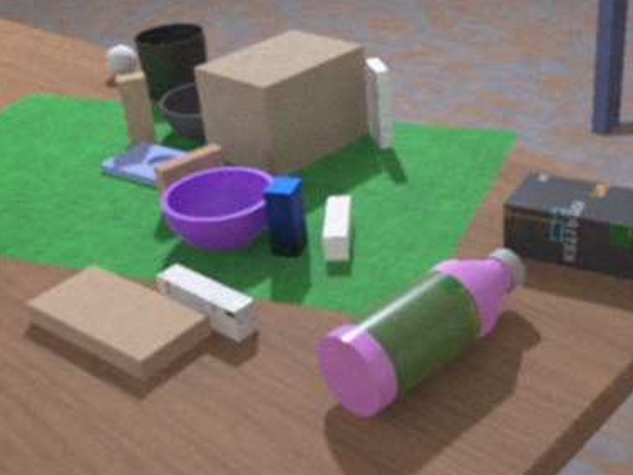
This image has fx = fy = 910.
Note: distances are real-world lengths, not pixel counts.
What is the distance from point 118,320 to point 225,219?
~12.3cm
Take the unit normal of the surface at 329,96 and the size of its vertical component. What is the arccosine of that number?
~90°
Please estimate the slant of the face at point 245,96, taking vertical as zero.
~0°
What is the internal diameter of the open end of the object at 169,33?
~8.2cm
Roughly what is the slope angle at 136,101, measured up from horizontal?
~90°
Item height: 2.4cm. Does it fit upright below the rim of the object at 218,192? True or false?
true
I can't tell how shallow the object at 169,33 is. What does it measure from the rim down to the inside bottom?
~6.5cm
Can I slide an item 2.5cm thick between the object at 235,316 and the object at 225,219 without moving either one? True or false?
true
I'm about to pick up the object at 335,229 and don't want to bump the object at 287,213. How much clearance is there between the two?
~1.6cm
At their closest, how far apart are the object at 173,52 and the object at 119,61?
~2.2cm
